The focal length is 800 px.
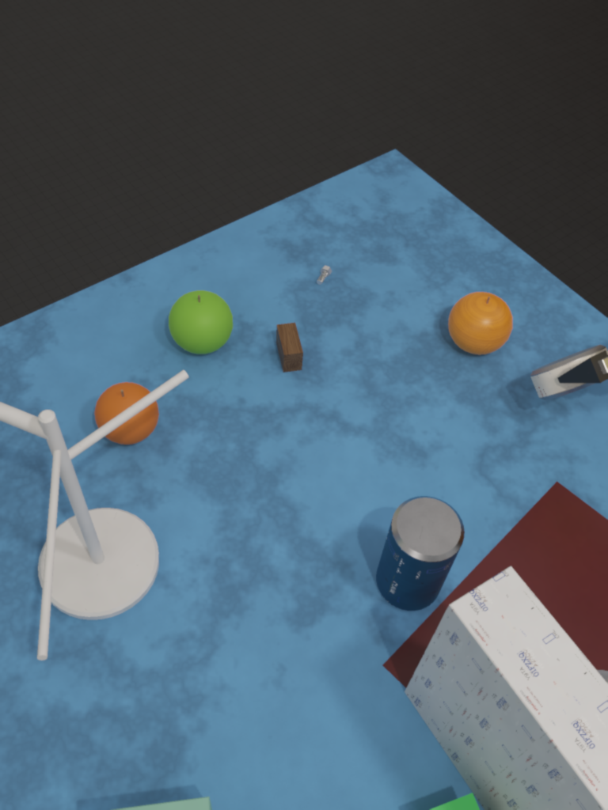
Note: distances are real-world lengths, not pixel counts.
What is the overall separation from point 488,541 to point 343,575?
0.16m

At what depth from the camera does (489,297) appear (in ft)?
3.10

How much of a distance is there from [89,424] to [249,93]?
189.9cm

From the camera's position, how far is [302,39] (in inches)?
107.20

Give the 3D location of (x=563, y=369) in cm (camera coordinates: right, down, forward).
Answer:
(27.4, -3.8, 84.6)

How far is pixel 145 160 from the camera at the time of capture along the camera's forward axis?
2301 mm

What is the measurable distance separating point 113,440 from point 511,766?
0.51m

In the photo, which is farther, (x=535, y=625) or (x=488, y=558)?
(x=488, y=558)

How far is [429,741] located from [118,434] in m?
0.44

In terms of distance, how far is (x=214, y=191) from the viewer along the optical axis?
2.24 m

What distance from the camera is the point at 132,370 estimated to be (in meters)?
0.96

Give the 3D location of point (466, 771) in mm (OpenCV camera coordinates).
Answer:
(141, 317, 692)

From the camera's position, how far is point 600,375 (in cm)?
78.3

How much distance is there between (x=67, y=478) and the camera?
661 mm

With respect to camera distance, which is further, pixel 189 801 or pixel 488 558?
pixel 488 558

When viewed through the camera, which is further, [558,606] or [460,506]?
[460,506]

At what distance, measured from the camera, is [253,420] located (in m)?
0.92
